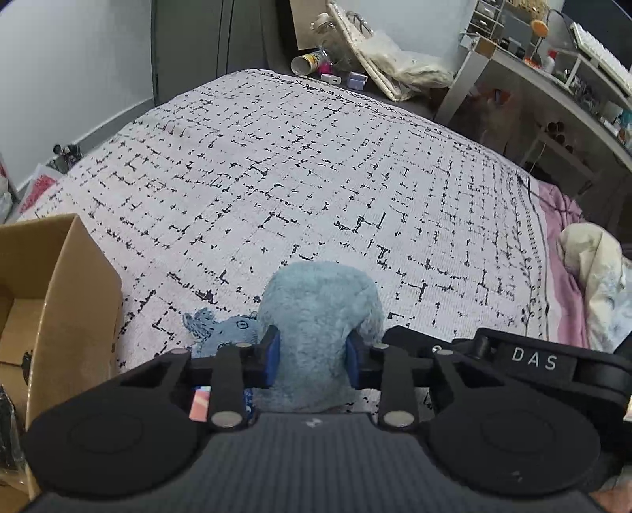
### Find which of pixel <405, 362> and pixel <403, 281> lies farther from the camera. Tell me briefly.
Pixel <403, 281> is the more distant one.

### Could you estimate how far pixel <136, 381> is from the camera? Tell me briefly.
It's 7.2cm away.

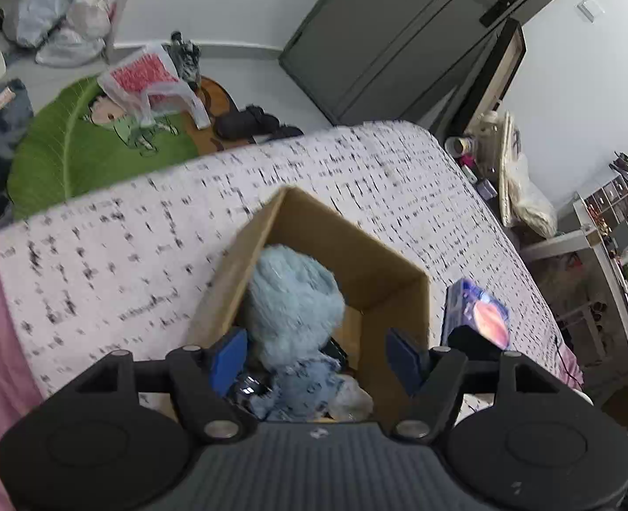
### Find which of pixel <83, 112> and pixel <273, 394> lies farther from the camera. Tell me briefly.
Pixel <83, 112> is the more distant one.

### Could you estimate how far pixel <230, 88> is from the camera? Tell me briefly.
It's 119.3cm away.

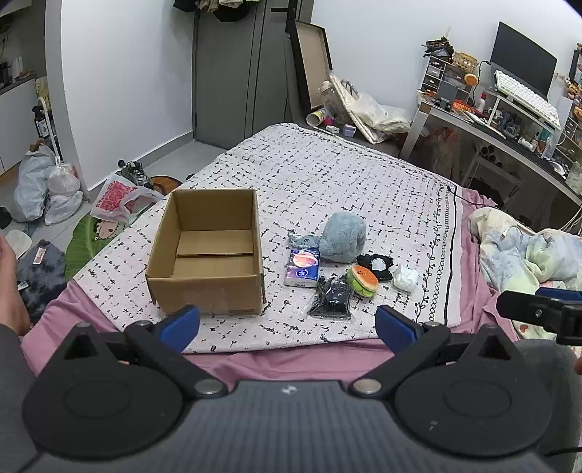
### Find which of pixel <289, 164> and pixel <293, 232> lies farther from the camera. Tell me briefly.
Pixel <289, 164> is the more distant one.

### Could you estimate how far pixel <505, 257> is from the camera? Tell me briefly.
It's 48.4cm away.

